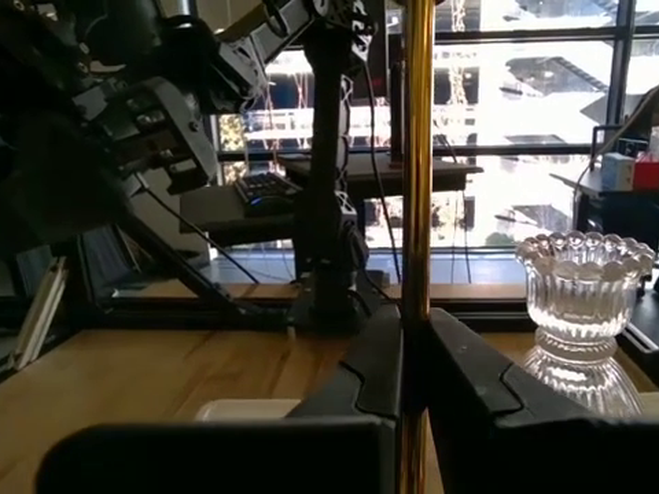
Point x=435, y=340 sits 8.4 cm from the camera.
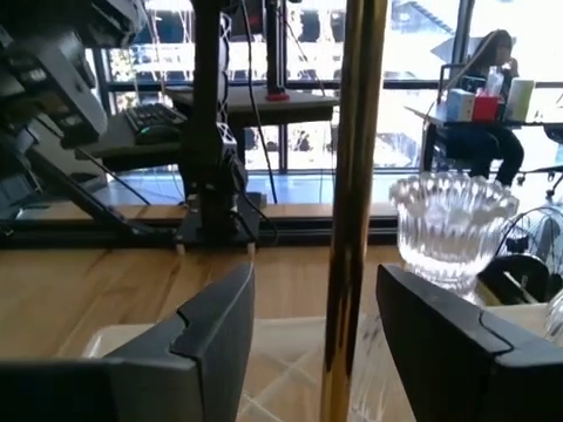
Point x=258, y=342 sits 18.7 cm from the camera.
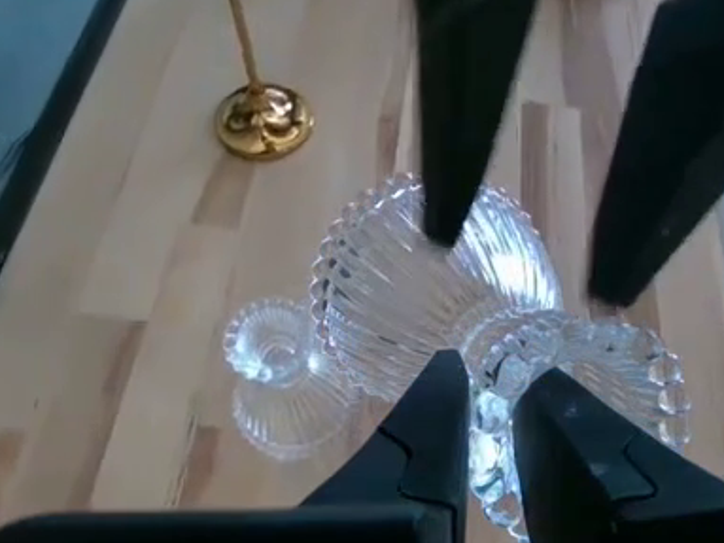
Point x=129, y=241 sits 40.5 cm from the camera.
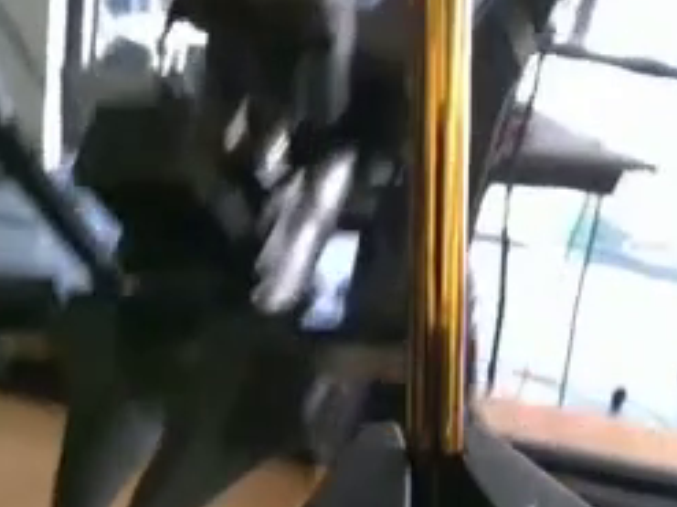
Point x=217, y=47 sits 31.8 cm from the camera.
